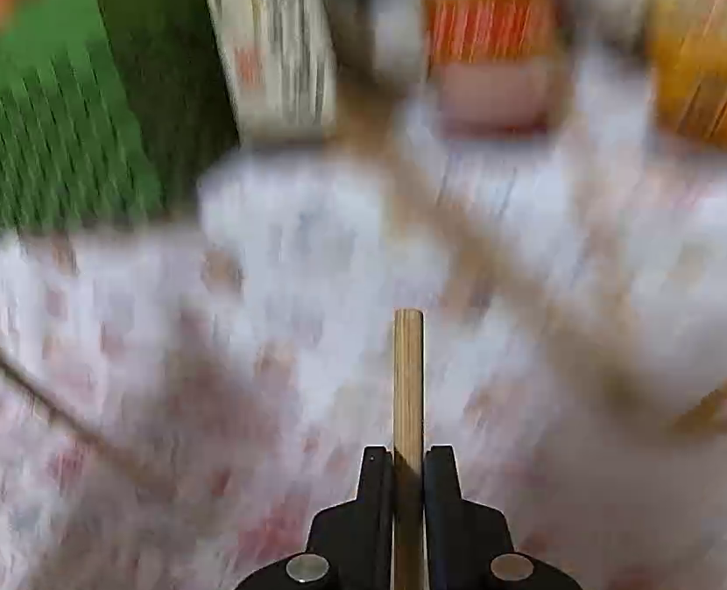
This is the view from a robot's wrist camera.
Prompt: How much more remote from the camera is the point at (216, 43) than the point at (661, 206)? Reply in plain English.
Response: Measured from the camera, the point at (216, 43) sits behind the point at (661, 206) by 3.0 inches.

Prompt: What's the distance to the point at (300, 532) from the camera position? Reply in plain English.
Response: The depth of the point at (300, 532) is 10.0 inches.

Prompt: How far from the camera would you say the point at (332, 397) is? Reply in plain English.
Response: The picture puts the point at (332, 397) at a depth of 12.4 inches.

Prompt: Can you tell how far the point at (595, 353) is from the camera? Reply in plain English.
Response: Measured from the camera, the point at (595, 353) is 9.4 inches away.

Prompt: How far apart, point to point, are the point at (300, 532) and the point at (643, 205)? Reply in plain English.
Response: The point at (300, 532) and the point at (643, 205) sit about 8.7 inches from each other.

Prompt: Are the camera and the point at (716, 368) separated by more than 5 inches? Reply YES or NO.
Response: YES

